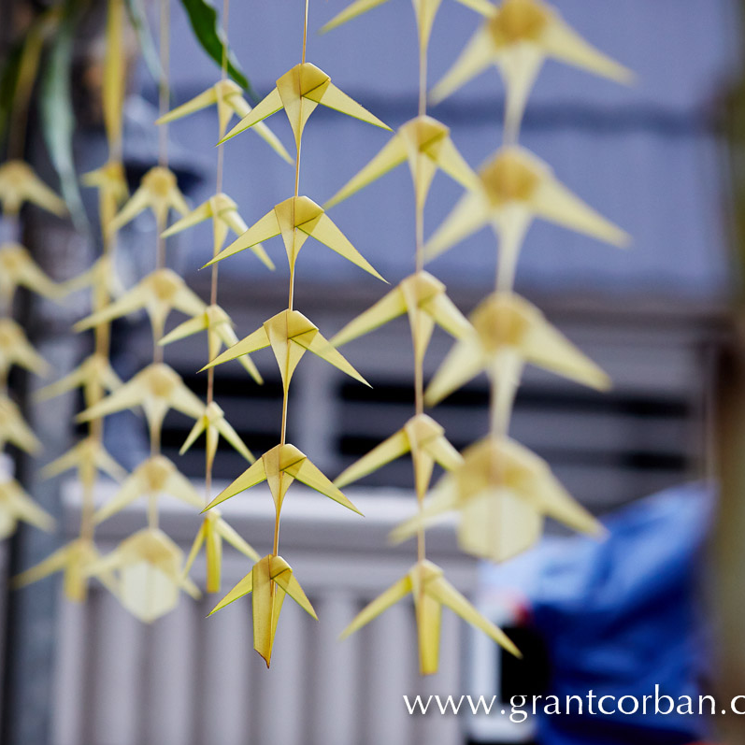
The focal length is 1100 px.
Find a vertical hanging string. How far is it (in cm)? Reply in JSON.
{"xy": [421, 207], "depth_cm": 63.8}
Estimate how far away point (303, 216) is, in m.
0.663
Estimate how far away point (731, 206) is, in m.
0.647
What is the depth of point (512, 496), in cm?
57.0
